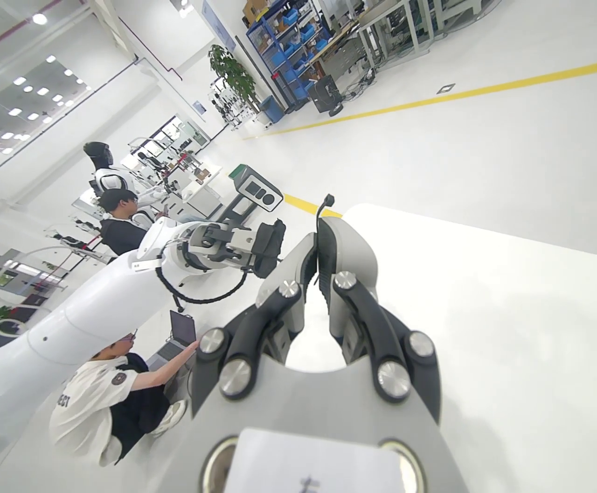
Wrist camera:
**Question:** Give me the depth of pixel column 349, row 196. Measure in feet. Return JSON.
**Answer:** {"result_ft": 6.0}

**Question:** camera to the potted plant at column 231, row 70 distance pls
Measure in feet. Return JSON.
**Answer:** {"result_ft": 14.1}

**Question:** If I'm looking through this camera, how far away is pixel column 124, row 34, in feet? Return JSON.
**Answer:** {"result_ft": 14.6}

**Question:** Now determine: pixel column 168, row 101 or pixel column 193, row 184, which is farther from the camera? Return JSON.
**Answer:** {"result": "pixel column 168, row 101"}

**Question:** What's the distance to pixel column 203, row 171 from the camera position, in feet? Return JSON.
**Answer:** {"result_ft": 8.0}

**Question:** Estimate the camera's range to pixel column 72, row 198. Measure in feet. Return JSON.
**Answer:** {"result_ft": 15.7}

**Question:** Depth to pixel column 415, row 103, please. Measure in feet. Return JSON.
**Answer:** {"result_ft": 7.2}

**Question:** Estimate how far pixel column 415, row 103 lies from the potted plant at column 231, row 70 in the physical scene. Measure in feet. Return JSON.
**Answer:** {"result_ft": 13.3}

